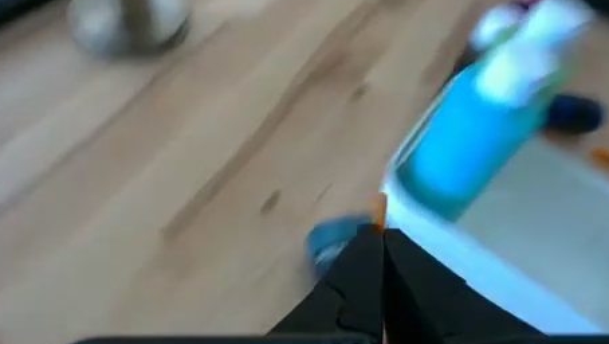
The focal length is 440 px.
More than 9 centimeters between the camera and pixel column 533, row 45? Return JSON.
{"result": true}
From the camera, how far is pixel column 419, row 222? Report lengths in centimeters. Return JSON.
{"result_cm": 24.6}
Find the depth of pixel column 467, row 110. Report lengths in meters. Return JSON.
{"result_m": 0.211}
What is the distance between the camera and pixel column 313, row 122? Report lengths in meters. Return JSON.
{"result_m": 0.373}
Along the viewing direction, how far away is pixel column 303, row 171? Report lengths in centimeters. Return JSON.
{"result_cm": 34.5}
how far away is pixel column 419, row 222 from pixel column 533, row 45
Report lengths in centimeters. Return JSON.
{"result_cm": 11.5}
